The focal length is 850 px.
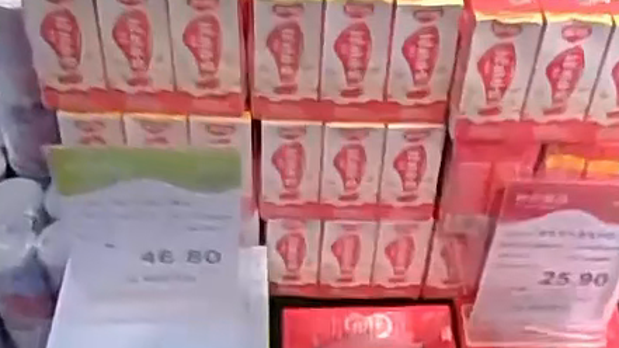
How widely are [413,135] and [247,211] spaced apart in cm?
20.1

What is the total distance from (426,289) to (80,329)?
0.36 m

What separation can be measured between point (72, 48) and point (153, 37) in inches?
2.57

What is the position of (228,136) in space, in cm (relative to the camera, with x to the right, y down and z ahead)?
(-7.1, -3.3, 75.5)

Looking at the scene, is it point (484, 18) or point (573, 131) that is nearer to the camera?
point (484, 18)

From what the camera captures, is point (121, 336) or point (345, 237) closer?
point (121, 336)

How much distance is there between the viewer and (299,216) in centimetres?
83.6

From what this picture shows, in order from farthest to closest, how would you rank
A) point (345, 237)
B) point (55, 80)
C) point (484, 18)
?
1. point (345, 237)
2. point (55, 80)
3. point (484, 18)

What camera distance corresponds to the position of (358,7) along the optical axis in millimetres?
654

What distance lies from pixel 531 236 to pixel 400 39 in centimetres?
25.0

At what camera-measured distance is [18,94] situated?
3.021 feet

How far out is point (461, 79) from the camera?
697mm

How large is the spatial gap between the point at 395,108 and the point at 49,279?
466 millimetres

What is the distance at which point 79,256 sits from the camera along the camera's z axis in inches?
29.87

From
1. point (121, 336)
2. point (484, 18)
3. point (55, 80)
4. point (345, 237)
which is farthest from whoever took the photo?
point (345, 237)

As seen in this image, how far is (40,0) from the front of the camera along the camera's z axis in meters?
0.66

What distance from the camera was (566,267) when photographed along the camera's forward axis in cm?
83.1

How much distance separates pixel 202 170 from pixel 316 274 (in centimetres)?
27.0

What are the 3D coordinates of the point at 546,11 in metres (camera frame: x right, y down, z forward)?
(0.184, -0.125, 0.638)

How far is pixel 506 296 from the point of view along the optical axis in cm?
85.6

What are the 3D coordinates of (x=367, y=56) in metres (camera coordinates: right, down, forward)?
(0.047, -0.096, 0.688)

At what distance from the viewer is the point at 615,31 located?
64.9cm

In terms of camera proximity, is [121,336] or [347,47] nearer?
[347,47]
